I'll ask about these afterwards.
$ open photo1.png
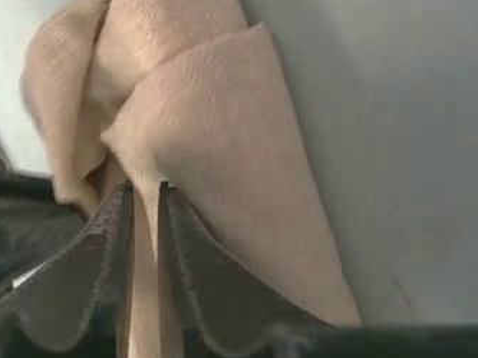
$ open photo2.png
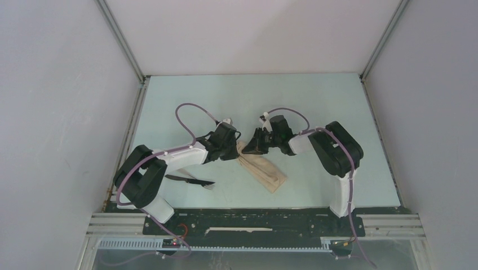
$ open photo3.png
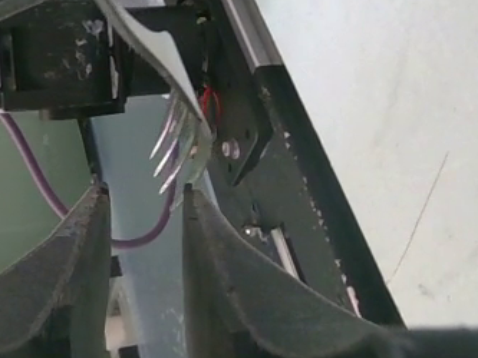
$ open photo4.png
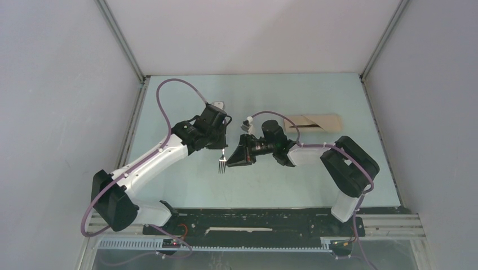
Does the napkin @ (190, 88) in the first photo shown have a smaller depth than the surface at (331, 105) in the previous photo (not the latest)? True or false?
True
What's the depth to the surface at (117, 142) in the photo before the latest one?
78.5 cm
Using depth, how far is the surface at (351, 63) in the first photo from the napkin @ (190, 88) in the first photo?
3.2 cm
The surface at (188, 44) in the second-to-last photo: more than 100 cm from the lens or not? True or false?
False
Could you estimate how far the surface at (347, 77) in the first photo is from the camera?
11.6 cm
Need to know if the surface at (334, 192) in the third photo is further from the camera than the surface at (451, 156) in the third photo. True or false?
True
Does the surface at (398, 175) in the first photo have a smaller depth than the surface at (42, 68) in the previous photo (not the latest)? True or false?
True
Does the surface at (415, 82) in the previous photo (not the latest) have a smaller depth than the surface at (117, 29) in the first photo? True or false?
False
